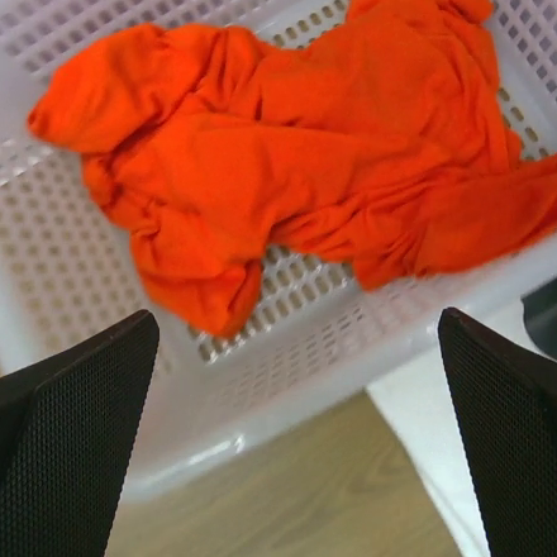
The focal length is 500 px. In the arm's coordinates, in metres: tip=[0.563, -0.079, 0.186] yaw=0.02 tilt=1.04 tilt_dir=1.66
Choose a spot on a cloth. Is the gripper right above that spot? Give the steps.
Cloth: pixel (360, 148)
Where the gripper would land: (327, 330)
Gap right in the picture ~ 0.020 m
Gap up in the picture ~ 0.097 m
Picture right, in the arm's axes = (cos(yaw), sin(yaw)) = (cos(0.02), sin(0.02)) = (1.000, 0.020)
Picture up, in the arm's axes = (-sin(yaw), cos(yaw)) = (-0.020, 1.000)
Move = gap right * picture right + gap up * picture up = 0.020 * (1.000, 0.020) + 0.097 * (-0.020, 1.000) = (0.018, 0.097) m
Target = tip + move = (0.563, -0.079) + (0.018, 0.097) = (0.581, 0.018) m
Distance to move = sqrt(0.018**2 + 0.097**2) = 0.099 m
Lined up (within 0.02 m)? 0.099 >= 0.02, so no
